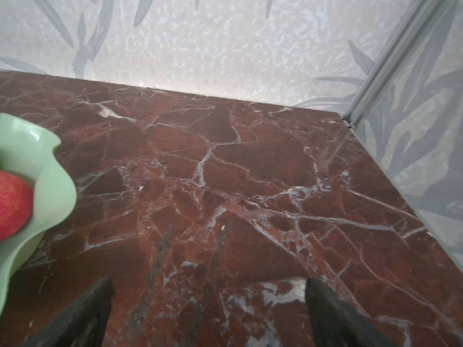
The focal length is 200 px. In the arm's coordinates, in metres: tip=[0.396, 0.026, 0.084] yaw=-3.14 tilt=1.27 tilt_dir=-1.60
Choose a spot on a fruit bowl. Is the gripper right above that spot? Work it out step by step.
Fruit bowl: pixel (17, 141)
Spot straight below the gripper: (194, 324)
Error right in the picture ≈ -0.168 m
Error up in the picture ≈ 0.116 m
Picture right, in the arm's axes = (cos(yaw), sin(yaw)) = (cos(-3.14), sin(-3.14)) = (-1.000, -0.002)
Picture up, in the arm's axes = (-sin(yaw), cos(yaw)) = (0.002, -1.000)
Move = error right × picture right + error up × picture up = -0.168 × (-1.000, -0.002) + 0.116 × (0.002, -1.000) = (0.168, -0.116) m
Goal = tip + move = (0.396, 0.026) + (0.168, -0.116) = (0.564, -0.090) m
Distance to move = √(0.168² + (-0.116)²) = 0.204 m
Lined up (within 0.02 m)? 0.204 ≥ 0.02, so no
